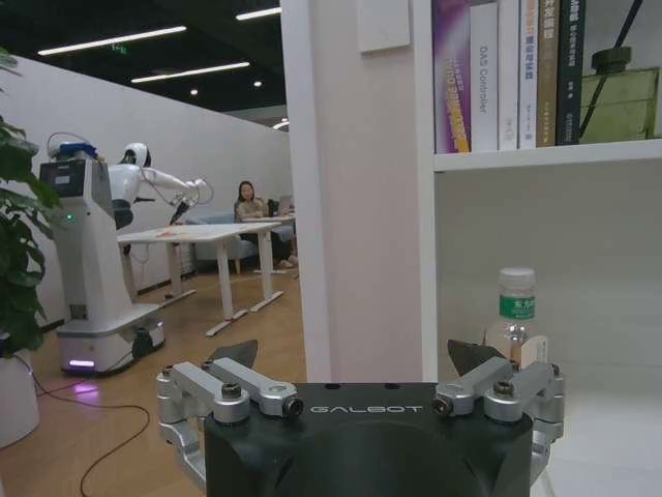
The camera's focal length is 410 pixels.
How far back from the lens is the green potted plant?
It's roughly 1777 mm from the lens.

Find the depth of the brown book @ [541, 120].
I'd estimate 469 mm.

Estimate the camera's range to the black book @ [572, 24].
Around 444 mm.

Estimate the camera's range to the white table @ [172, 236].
I'd say 3220 mm.

